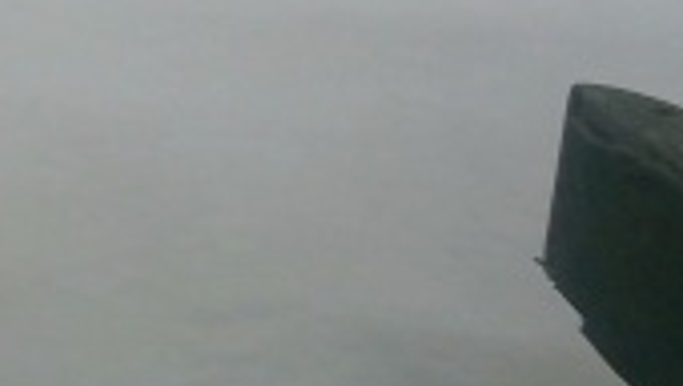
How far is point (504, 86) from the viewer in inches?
6.37

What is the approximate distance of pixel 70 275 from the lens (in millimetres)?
141

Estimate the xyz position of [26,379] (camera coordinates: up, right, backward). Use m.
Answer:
(-0.029, -0.049, -0.132)

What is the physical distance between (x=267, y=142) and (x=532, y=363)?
56 millimetres

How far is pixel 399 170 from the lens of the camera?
153 mm

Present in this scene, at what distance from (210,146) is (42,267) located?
3.6 centimetres

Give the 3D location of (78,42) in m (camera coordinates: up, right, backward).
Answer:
(0.030, -0.052, -0.166)

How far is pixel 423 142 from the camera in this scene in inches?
6.12

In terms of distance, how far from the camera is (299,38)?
16.7 centimetres

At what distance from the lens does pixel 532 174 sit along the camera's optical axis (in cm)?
15.3

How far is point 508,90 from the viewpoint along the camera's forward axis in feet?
0.53

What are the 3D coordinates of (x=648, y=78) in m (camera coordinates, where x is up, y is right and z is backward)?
(0.020, 0.053, -0.164)

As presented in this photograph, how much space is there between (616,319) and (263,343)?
6.0 cm

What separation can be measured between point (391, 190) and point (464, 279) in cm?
1.9

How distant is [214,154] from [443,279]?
4.4 centimetres

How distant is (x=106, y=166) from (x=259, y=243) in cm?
3.2

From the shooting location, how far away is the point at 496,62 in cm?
16.4

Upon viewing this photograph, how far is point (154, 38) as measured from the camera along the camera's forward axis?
0.17 m
